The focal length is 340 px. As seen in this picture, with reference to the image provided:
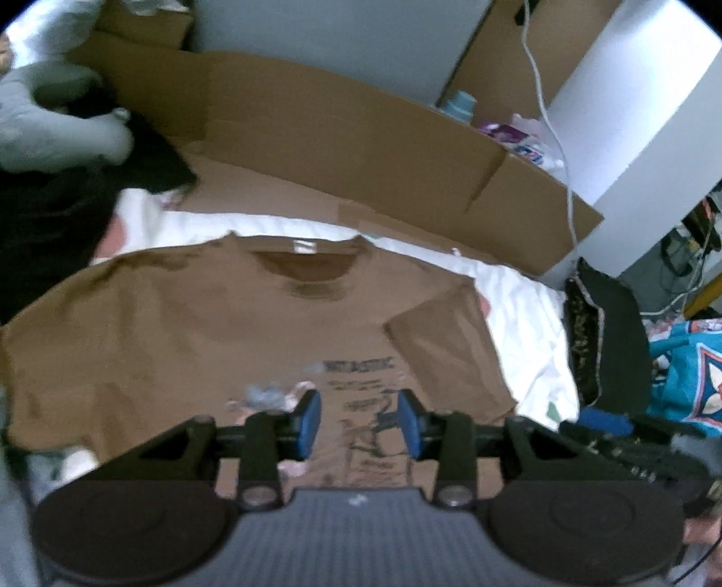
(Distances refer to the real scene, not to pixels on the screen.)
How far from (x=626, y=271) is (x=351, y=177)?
0.677 metres

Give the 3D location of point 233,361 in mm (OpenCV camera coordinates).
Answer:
(-133, 46, 336)

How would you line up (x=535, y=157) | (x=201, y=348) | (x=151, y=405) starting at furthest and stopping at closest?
(x=535, y=157)
(x=201, y=348)
(x=151, y=405)

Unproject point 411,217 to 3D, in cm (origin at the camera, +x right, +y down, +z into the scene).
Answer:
(9.2, -17.9, 57.8)

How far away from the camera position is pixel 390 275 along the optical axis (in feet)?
1.534

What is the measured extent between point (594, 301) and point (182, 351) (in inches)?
24.97

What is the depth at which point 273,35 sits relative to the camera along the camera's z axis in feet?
1.132

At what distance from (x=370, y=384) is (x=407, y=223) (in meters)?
0.332

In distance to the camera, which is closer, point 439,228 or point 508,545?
point 508,545

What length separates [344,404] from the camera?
1.165 feet

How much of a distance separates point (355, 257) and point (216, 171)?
300 millimetres

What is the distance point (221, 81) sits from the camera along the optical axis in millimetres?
398

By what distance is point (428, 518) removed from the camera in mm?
51

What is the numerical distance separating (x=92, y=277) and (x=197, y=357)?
157 mm

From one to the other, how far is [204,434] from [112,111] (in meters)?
0.571

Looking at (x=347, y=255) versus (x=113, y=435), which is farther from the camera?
(x=347, y=255)

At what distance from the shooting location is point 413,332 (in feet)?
1.426

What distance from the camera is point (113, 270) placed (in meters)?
0.308

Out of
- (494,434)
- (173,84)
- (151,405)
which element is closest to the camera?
(494,434)

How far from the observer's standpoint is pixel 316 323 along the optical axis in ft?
1.288

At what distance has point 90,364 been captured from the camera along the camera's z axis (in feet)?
0.850

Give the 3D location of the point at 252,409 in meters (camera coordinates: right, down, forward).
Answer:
(-0.109, 0.093, 0.319)

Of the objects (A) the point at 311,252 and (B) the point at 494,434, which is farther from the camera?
(A) the point at 311,252
